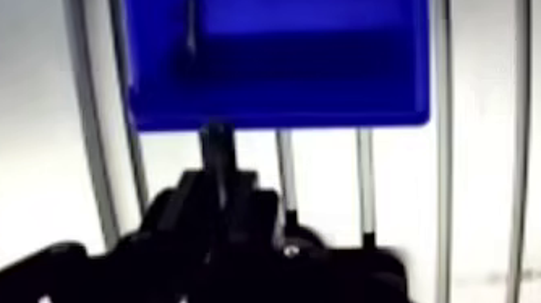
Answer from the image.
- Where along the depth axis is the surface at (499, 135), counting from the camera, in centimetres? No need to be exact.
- 37 cm
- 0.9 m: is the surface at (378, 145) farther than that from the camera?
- nope
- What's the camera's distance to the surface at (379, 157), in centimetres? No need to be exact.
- 38 cm
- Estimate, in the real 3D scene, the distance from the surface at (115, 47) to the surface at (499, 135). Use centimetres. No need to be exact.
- 25 cm
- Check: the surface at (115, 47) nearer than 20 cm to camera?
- nope
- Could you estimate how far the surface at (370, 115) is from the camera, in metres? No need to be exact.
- 0.30 m
